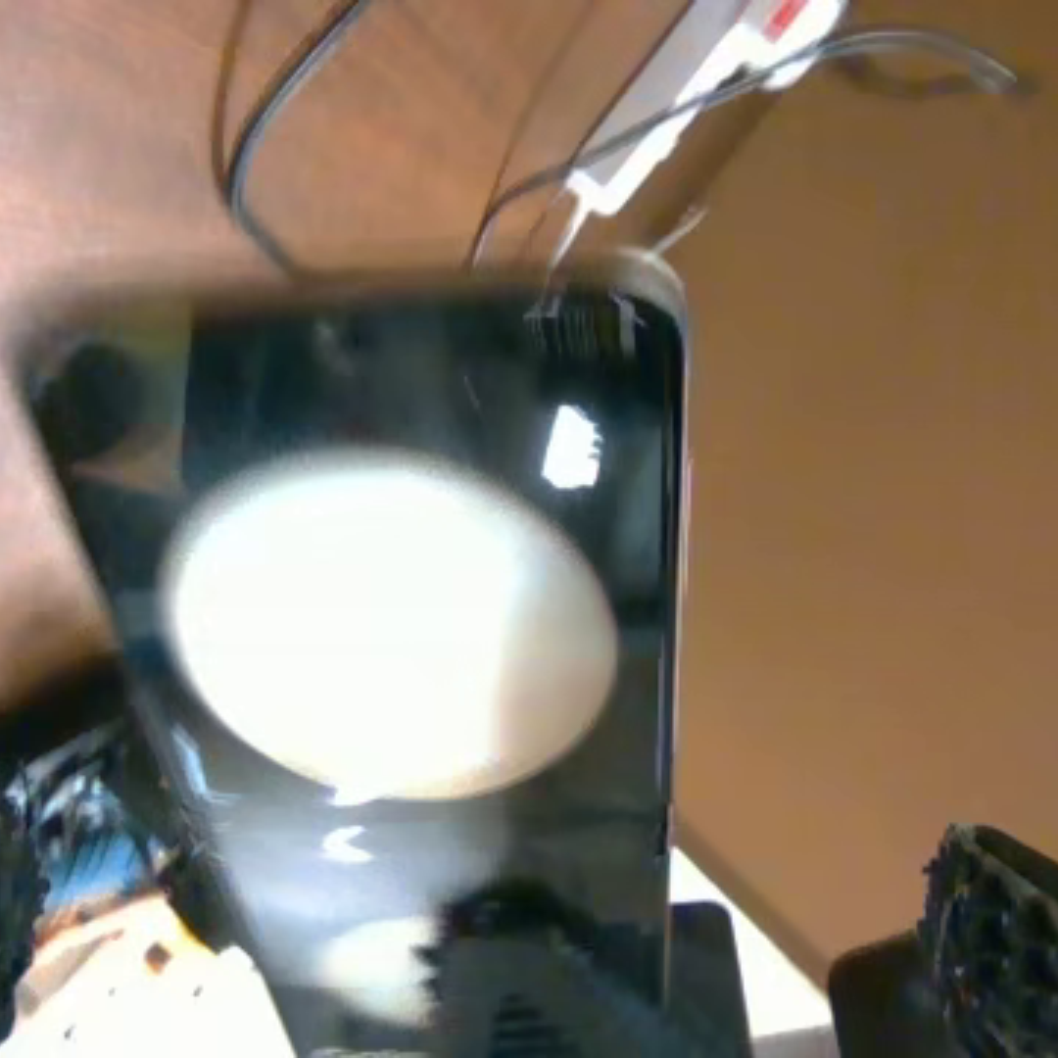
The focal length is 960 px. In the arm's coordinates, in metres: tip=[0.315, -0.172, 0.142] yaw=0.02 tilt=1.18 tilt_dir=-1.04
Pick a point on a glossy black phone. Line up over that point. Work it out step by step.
Glossy black phone: pixel (415, 592)
Where the gripper would land: (64, 491)
Error right in the picture ≈ 0.017 m
Error up in the picture ≈ -0.014 m
Picture right, in the arm's axes = (cos(yaw), sin(yaw)) = (cos(0.02), sin(0.02)) = (1.000, 0.020)
Picture up, in the arm's axes = (-sin(yaw), cos(yaw)) = (-0.020, 1.000)
Move = error right · picture right + error up · picture up = 0.017 · (1.000, 0.020) + (-0.014) · (-0.020, 1.000) = (0.017, -0.014) m
Target = tip + move = (0.315, -0.172) + (0.017, -0.014) = (0.332, -0.186) m
Length of the move = √(0.017² + (-0.014)²) = 0.022 m
Lined up to begin with (within 0.02 m)? 0.022 ≥ 0.02, so no
